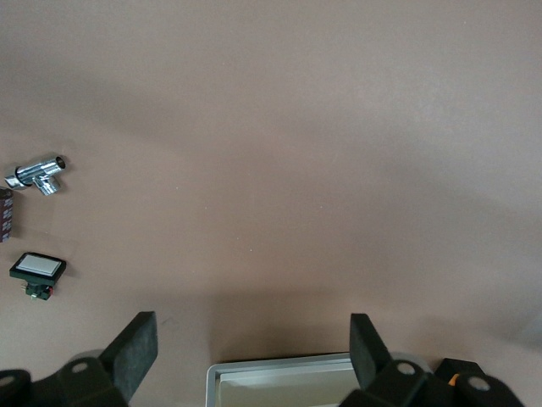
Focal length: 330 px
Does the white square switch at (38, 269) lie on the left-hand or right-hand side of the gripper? left
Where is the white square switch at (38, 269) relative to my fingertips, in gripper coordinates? left by 0.279 m; down by 0.035 m; forward by 0.233 m
